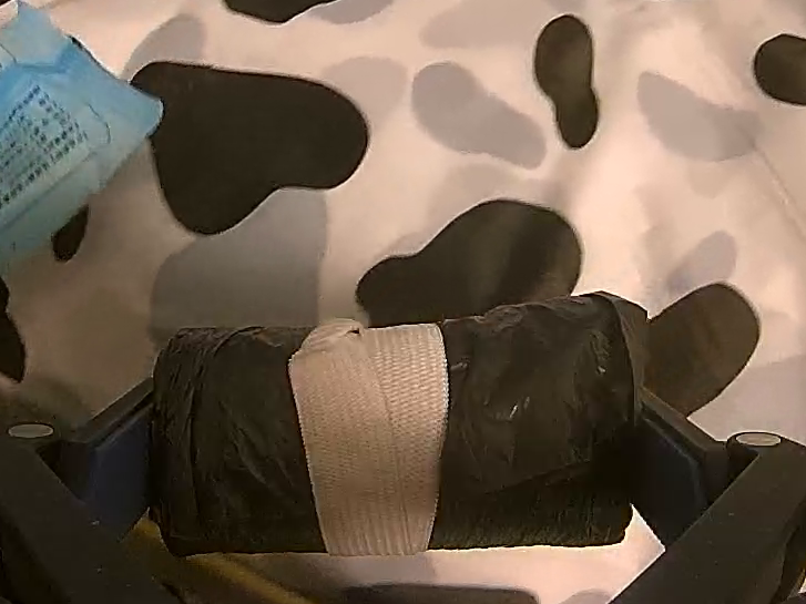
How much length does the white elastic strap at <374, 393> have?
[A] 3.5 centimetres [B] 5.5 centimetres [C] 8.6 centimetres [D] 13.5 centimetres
A
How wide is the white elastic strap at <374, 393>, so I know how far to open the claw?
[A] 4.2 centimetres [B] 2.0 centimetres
B
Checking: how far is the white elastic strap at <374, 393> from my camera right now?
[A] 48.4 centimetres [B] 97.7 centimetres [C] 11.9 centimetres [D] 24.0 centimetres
C
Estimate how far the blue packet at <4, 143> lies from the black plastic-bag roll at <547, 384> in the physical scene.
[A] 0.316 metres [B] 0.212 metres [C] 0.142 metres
C
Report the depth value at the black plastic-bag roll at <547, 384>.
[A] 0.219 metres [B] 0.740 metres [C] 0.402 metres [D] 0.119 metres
D
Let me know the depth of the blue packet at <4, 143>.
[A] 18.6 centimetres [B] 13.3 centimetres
A
